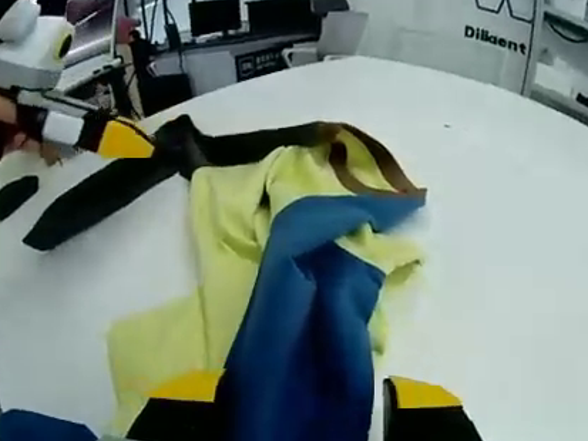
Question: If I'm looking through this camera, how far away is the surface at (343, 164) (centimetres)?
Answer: about 28.8 cm

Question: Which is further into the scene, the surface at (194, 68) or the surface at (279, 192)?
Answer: the surface at (194, 68)

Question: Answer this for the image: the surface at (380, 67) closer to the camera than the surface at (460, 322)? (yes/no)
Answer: no

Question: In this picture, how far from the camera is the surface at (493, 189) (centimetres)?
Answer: about 26.2 cm

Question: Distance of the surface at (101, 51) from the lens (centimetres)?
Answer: about 45.4 cm

